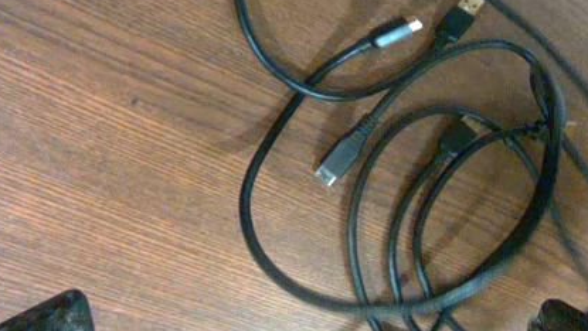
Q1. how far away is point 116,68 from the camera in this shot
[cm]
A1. 22.9 centimetres

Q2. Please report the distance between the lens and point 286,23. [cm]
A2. 25.1 centimetres

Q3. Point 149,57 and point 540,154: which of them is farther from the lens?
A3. point 540,154

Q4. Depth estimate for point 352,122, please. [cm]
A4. 26.6 centimetres

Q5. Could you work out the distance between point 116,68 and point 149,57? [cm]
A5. 1.6 centimetres

